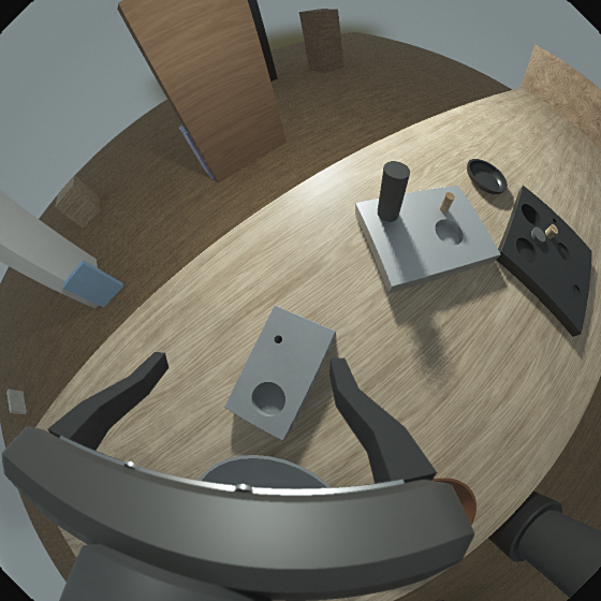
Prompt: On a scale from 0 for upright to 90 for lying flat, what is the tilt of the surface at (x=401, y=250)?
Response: 90°

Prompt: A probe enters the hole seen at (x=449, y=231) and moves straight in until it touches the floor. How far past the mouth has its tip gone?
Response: 12 mm

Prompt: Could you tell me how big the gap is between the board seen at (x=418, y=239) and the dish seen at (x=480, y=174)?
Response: 44 mm

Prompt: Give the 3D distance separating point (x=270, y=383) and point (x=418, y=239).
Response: 207 mm

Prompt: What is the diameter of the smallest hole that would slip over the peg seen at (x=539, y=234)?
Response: 22 mm

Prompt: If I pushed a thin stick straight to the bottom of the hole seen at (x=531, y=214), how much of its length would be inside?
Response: 16 mm

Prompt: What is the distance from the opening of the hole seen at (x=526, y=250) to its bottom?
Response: 7 mm

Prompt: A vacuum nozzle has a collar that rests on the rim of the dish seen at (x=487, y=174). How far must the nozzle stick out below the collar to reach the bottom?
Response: 11 mm

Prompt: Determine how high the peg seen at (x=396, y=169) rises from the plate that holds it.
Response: 66 mm

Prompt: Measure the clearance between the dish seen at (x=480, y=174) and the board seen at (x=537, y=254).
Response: 23 mm

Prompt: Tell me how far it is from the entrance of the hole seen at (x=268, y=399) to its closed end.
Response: 12 mm

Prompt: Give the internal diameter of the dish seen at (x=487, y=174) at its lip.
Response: 63 mm

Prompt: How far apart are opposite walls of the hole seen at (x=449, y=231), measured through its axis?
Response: 35 mm

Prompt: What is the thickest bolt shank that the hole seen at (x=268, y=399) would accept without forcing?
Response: 31 mm

